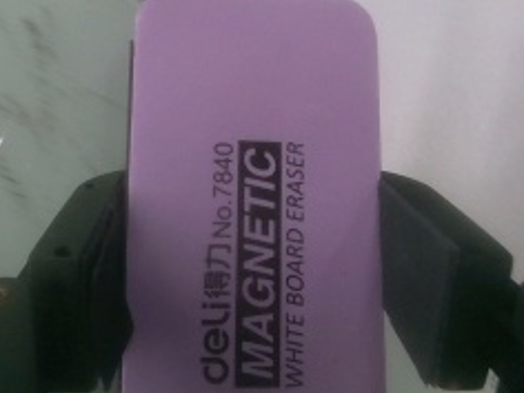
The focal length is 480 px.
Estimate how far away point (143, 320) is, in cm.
7.9
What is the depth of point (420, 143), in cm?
27.5
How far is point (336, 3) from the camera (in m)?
0.088
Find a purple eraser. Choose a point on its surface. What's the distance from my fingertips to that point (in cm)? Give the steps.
Where the fingertips would meet: pixel (243, 209), depth ≈ 11.4 cm
Purple eraser: pixel (256, 354), depth ≈ 7.9 cm
Forward = object depth − fingertip depth = 7.9 − 11.4 = -3.5 cm
Right of the fingertips ≈ -0.1 cm
Down from the fingertips ≈ 2.1 cm
Distance = √(forward² + right² + down²) = √((-3.5)² + (-0.1)² + 2.1²) = 4.1 cm
